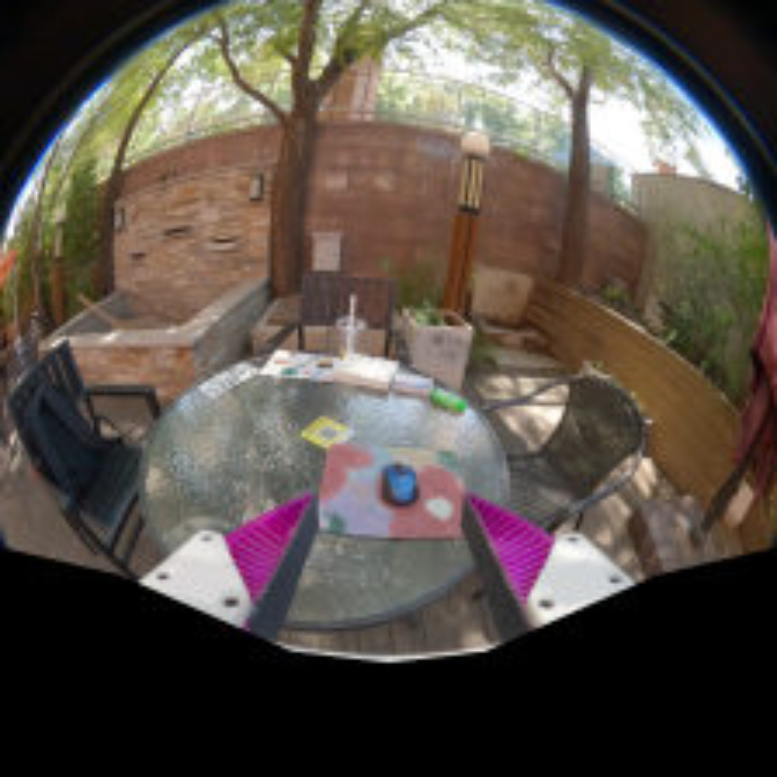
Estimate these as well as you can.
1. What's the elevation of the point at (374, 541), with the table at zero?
roughly 0.0 inches
